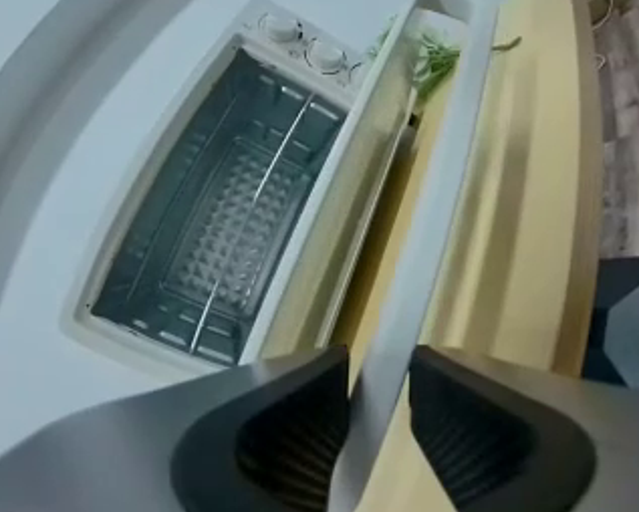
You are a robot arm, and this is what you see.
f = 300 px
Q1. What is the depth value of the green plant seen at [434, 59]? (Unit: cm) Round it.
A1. 33 cm

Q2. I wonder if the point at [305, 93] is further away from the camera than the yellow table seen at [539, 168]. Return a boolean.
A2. true

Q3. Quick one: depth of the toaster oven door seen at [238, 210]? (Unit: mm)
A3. 552 mm

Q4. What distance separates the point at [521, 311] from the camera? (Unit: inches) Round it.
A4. 6 in

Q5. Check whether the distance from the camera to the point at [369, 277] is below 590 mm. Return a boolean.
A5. true

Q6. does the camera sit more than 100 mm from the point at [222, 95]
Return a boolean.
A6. true

